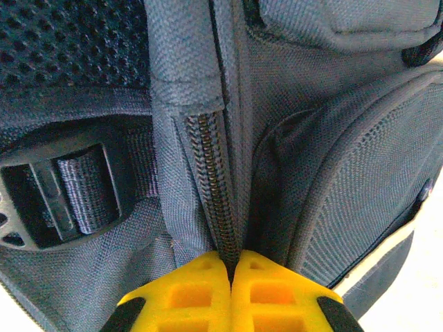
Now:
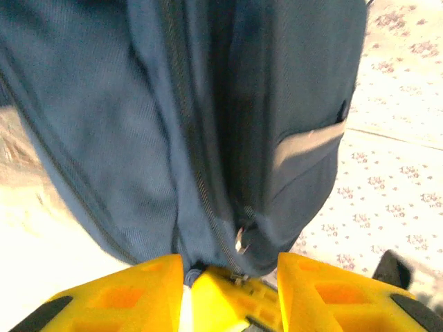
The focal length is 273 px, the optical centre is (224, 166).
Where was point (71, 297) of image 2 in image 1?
on the gripper
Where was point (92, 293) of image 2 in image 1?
on the gripper
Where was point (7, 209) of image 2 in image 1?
out of view
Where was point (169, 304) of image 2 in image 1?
on the gripper
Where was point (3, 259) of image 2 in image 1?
out of view
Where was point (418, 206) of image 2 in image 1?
out of view
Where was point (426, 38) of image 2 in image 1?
out of view
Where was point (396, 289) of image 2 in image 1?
on the gripper
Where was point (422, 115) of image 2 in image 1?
out of view
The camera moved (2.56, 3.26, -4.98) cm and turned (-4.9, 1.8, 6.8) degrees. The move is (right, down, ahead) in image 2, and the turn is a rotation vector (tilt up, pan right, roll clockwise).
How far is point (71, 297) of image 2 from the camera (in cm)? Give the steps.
Same point in image 1: it moves with the camera, so can't triangulate
Depth by eye ≈ 6.3 cm
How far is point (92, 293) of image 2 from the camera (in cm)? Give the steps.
Same point in image 1: it moves with the camera, so can't triangulate
Depth by eye ≈ 6.5 cm
